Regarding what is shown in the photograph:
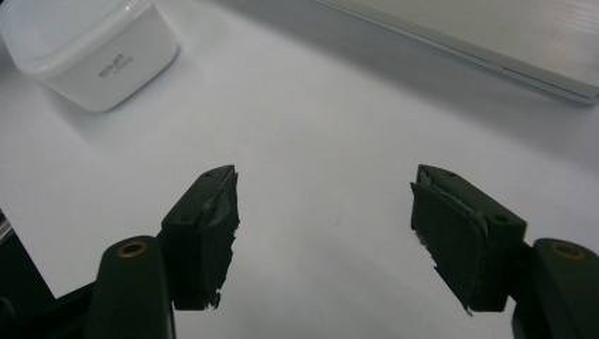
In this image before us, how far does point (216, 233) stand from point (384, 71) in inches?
7.75

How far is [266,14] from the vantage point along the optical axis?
0.28m

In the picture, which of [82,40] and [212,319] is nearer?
[212,319]

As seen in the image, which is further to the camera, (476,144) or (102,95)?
(102,95)

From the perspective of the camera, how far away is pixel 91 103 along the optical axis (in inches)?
10.21

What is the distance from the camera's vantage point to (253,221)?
20.5 centimetres

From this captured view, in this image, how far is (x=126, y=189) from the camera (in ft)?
0.78

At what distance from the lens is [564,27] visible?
19.5cm

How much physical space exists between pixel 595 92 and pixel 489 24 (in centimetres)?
7.5

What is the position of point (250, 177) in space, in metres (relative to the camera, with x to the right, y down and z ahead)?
(-0.034, 0.006, 0.219)

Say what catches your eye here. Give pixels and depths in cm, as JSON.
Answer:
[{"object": "container", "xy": [85, 48], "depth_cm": 22.6}, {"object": "white board", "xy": [493, 43], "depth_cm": 20.2}]

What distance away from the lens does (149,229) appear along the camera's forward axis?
220mm

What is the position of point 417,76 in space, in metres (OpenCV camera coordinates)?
(0.086, -0.067, 0.223)

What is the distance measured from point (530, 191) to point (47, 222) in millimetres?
340

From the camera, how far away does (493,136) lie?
0.633 ft

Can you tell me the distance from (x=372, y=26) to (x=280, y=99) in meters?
0.10

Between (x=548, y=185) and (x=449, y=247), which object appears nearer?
(x=449, y=247)

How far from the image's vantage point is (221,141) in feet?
0.78
